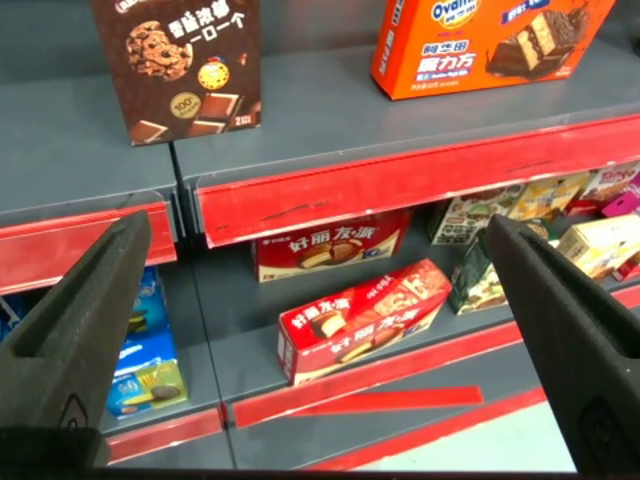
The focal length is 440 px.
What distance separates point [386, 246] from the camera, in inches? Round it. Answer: 29
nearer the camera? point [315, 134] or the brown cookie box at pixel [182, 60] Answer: brown cookie box at pixel [182, 60]
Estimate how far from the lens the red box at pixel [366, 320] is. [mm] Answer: 561
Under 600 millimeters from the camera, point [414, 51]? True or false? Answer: True
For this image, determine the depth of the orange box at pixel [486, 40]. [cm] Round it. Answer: 32
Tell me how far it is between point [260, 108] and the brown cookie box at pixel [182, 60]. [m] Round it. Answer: 0.06
